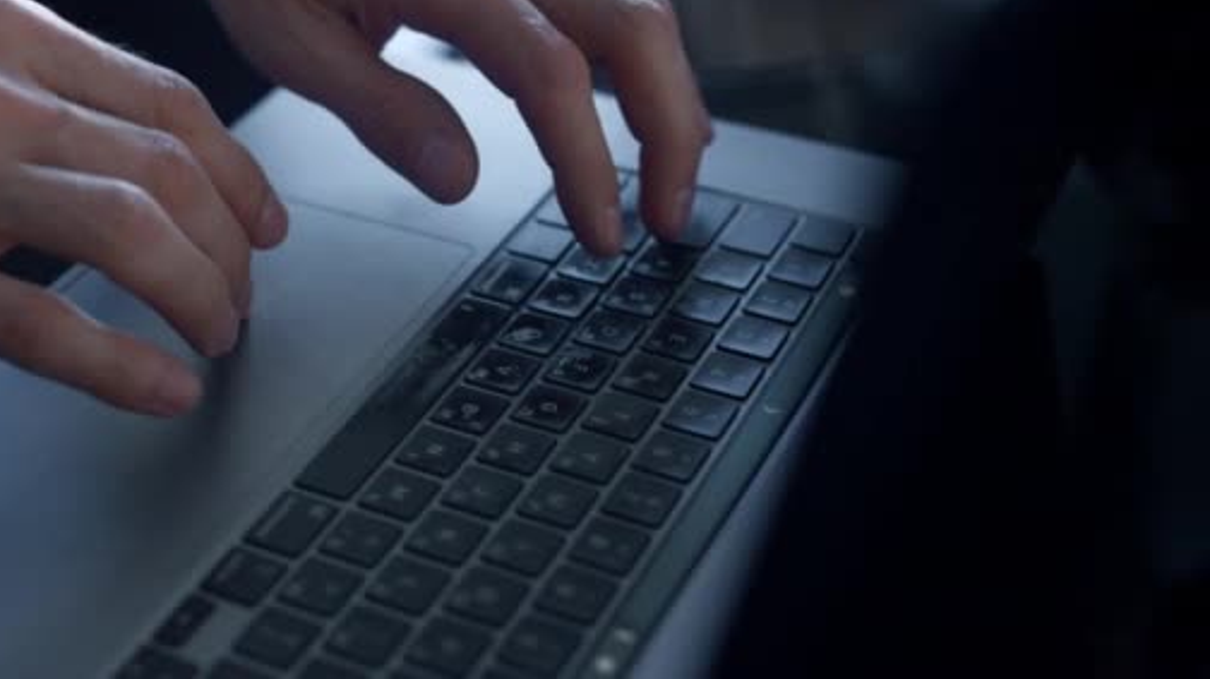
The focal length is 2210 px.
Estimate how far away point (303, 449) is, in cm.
59.3
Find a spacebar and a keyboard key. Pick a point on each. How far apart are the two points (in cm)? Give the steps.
Spacebar: at (402, 399), depth ≈ 60.8 cm
Keyboard key: at (291, 524), depth ≈ 56.8 cm
Difference across the image ≈ 4.0 cm
Depth difference = 60.8 - 56.8 = 4.0 cm
Total distance = √(difference across the image² + depth difference²) = √(4.0² + 4.0²) = 5.7 cm
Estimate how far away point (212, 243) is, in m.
0.616
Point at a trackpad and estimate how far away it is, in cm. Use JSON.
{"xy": [238, 416], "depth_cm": 60.8}
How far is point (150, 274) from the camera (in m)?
0.592
